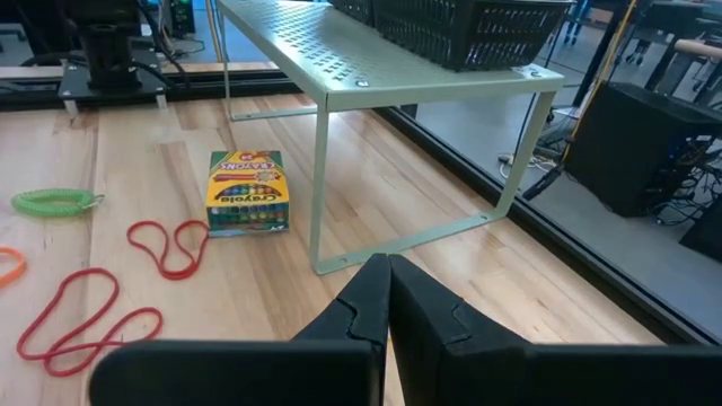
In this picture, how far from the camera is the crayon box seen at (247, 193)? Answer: 33.9 centimetres
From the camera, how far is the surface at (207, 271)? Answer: 29.2 centimetres
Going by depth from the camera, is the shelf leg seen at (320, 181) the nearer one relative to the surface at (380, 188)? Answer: yes
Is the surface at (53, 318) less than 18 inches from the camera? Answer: yes
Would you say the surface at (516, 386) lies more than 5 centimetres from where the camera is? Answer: no
